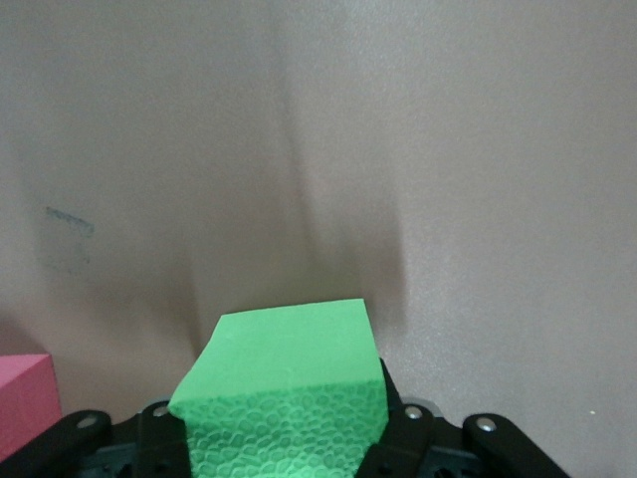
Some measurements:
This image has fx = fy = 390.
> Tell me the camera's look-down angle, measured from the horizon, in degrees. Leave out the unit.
80
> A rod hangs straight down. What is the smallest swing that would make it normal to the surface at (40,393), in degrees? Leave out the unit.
90
